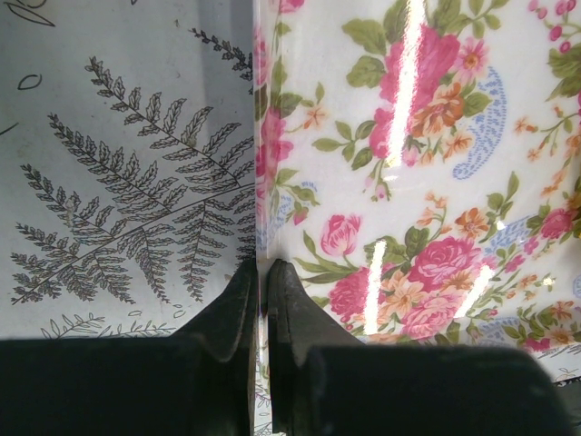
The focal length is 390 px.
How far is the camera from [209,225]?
13.6 centimetres

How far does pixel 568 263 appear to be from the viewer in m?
0.195

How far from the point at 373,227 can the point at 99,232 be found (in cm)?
9.9

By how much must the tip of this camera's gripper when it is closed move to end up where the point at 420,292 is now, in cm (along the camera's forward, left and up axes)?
(3.0, -6.8, -1.4)

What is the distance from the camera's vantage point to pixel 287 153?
5.01 inches

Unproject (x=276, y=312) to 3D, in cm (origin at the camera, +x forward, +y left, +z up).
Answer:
(9.3, 0.3, -2.2)

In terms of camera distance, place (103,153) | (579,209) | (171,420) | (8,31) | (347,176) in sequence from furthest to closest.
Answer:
(579,209) > (347,176) > (103,153) > (8,31) > (171,420)

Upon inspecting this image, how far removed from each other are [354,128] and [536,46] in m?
0.064

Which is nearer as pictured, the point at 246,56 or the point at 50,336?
the point at 246,56

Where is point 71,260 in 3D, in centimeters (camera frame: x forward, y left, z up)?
(13.0, 7.5, -1.4)

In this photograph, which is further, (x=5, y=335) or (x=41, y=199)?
(x=5, y=335)

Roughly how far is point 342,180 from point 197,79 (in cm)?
5.9

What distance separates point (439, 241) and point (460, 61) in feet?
0.235

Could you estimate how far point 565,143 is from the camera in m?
0.153

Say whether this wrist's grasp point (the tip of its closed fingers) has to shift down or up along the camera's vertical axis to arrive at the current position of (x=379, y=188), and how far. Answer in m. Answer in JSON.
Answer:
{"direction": "up", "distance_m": 0.031}

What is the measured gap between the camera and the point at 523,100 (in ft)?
0.454

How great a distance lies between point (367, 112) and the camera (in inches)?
4.99

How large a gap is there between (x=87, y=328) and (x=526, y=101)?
0.181 metres

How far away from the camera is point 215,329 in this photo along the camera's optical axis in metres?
0.080

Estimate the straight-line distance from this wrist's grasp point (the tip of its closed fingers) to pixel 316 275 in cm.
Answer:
2.1

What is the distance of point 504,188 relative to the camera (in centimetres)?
15.8

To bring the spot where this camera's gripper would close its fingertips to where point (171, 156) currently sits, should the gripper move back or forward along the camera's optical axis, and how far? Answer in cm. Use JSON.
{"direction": "back", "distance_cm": 2.9}

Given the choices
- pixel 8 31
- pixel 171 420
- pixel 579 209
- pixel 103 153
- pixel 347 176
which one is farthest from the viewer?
pixel 579 209

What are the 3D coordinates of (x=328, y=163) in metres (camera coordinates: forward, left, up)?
(0.133, -0.013, 0.019)

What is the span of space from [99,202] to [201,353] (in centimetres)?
10.1

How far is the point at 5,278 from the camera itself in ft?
0.416
